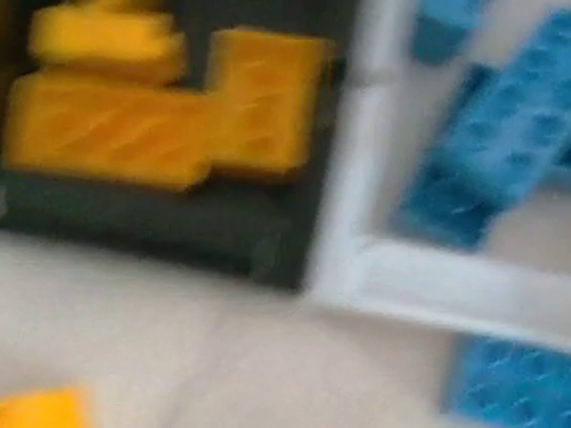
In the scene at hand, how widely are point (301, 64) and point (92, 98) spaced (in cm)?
7.3

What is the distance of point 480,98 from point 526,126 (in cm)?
1.7

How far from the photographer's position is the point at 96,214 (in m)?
0.254

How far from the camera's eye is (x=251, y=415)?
0.899 feet

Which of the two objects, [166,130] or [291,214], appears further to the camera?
[166,130]

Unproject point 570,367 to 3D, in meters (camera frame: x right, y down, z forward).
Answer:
(0.097, 0.052, 0.262)

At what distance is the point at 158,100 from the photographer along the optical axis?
0.906ft

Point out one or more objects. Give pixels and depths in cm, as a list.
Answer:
- white bin (496,307): 25.3 cm

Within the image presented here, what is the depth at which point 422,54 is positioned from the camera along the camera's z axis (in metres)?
0.304

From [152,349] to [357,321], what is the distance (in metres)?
0.075

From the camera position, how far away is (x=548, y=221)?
29.5 centimetres

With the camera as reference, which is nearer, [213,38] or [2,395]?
[2,395]

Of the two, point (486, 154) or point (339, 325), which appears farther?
point (339, 325)

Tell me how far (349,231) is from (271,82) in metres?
0.066

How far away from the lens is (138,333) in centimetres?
28.0

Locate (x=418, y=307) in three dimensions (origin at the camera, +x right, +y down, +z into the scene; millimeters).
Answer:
(44, 31, 254)

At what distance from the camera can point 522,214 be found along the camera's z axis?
0.295 m

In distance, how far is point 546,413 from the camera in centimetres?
25.8
